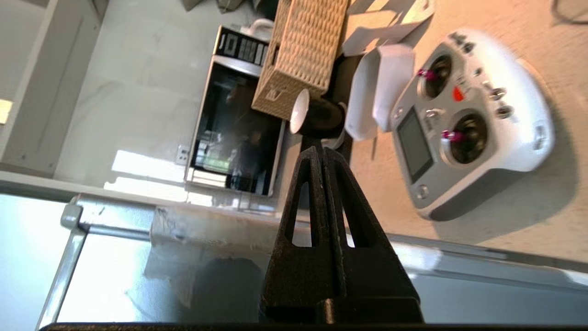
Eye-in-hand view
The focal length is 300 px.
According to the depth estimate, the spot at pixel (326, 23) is 72.3 centimeters from the camera.
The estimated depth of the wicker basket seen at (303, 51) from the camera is 69.2 centimeters.
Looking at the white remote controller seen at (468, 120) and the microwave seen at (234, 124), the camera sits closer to the white remote controller.
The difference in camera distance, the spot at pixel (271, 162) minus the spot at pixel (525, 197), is 75.6 centimeters.
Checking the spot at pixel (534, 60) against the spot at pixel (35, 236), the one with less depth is the spot at pixel (534, 60).
